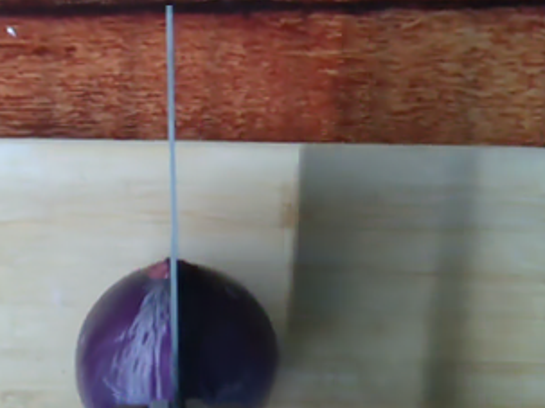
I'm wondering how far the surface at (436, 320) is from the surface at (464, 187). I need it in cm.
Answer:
6.2
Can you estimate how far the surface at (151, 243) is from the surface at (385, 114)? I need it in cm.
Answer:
12.7
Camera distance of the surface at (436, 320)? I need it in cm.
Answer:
38.5
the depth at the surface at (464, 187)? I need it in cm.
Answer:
38.1
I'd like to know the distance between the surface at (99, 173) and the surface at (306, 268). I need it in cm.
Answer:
10.6
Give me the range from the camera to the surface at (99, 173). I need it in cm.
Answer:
37.2
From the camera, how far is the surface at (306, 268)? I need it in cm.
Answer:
38.0
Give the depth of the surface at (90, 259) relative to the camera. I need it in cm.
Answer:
37.4
